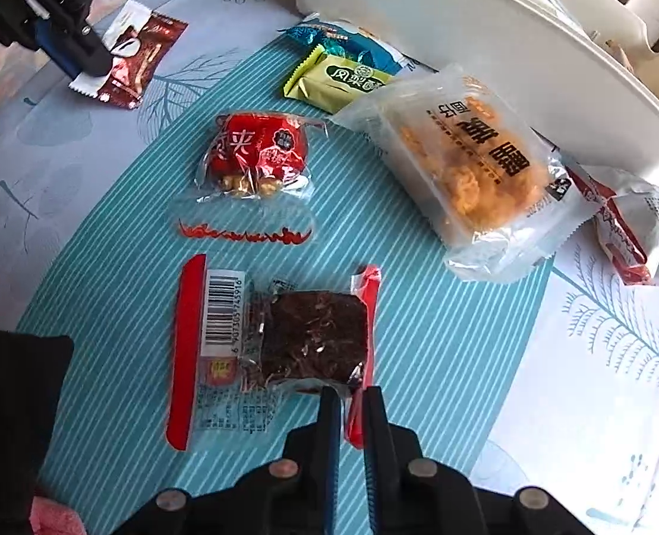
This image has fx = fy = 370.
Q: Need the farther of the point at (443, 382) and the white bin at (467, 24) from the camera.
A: The farther one is the white bin at (467, 24).
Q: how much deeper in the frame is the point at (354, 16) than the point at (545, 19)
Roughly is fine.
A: Something like 7 cm.
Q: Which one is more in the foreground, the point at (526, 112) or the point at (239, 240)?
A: The point at (239, 240) is closer to the camera.
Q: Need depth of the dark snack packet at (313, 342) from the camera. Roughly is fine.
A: 12 cm.
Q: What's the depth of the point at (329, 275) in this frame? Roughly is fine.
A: Roughly 16 cm.
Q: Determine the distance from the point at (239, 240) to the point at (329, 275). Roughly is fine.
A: Just about 4 cm.
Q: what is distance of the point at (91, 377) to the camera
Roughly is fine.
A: 13 cm or so.
